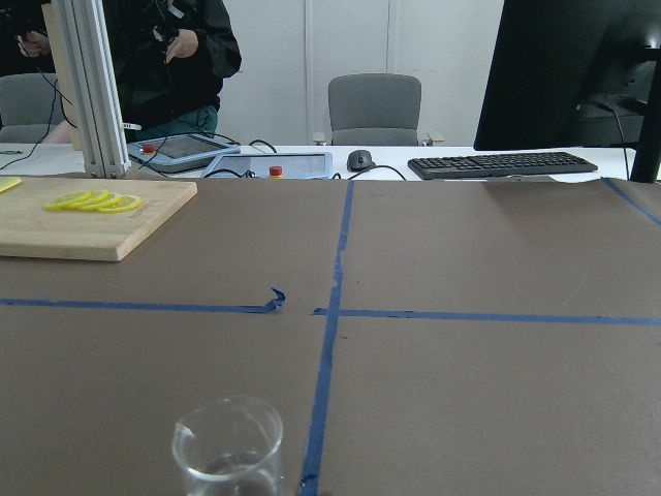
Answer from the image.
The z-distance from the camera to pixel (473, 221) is 617 mm.
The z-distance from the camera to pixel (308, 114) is 2605 mm.
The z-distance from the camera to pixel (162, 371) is 354 mm.
